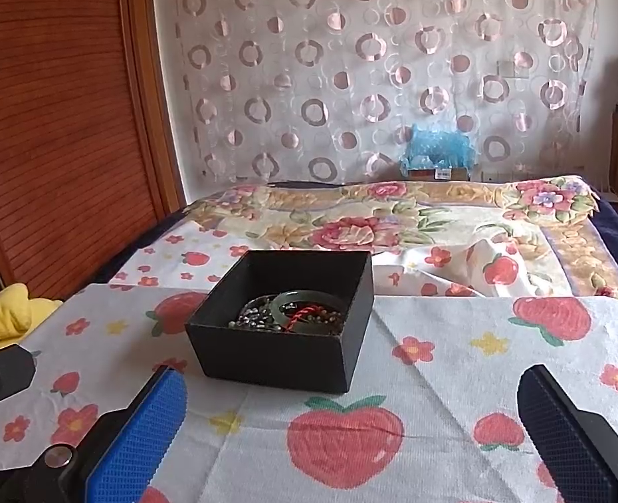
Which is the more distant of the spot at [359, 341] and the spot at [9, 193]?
the spot at [9, 193]

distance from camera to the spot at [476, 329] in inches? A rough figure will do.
13 inches

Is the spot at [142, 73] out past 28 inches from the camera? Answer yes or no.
yes

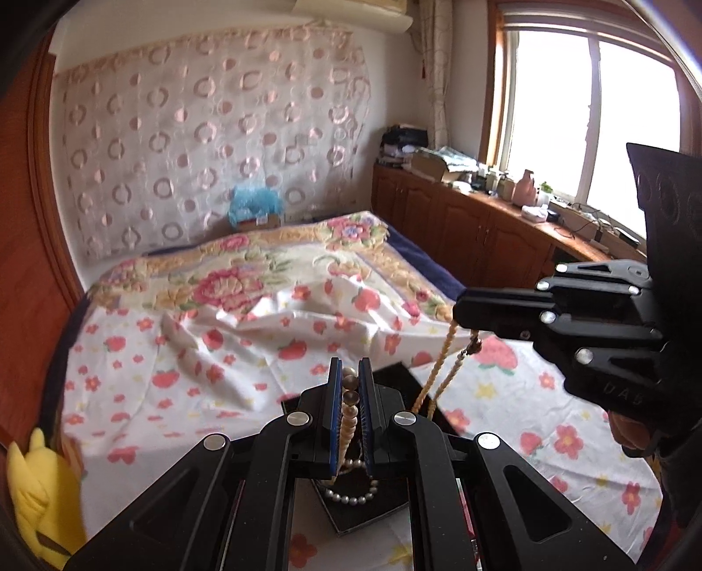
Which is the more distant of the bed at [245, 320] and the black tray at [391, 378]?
the bed

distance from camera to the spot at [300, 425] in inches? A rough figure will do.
3 inches

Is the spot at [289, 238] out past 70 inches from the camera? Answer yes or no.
no

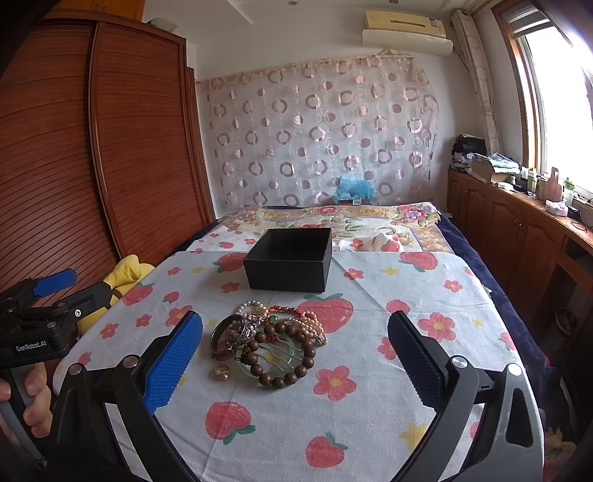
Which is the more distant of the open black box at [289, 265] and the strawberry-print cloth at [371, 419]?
the open black box

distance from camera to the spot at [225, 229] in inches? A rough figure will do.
50 inches

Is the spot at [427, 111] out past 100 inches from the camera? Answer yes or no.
no

